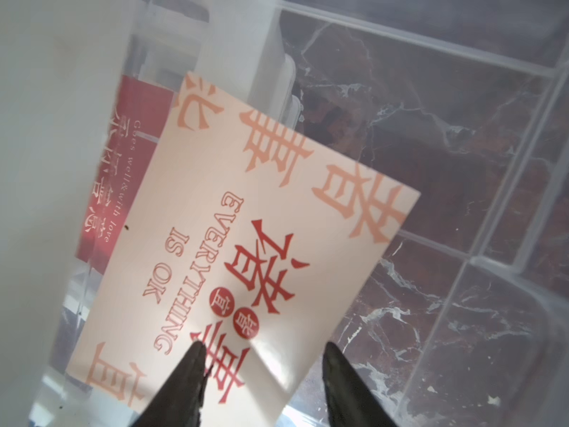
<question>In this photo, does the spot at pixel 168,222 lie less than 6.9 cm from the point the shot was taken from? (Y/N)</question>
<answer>N.</answer>
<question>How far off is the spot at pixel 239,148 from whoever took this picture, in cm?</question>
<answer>9.7 cm.</answer>
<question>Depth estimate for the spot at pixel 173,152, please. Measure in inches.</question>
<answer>3.9 in.</answer>
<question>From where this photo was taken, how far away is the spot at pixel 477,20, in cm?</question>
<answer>20.9 cm.</answer>
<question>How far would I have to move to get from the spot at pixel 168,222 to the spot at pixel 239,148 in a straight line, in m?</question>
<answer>0.045 m.</answer>
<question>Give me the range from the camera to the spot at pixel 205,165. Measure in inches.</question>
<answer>3.9 in.</answer>
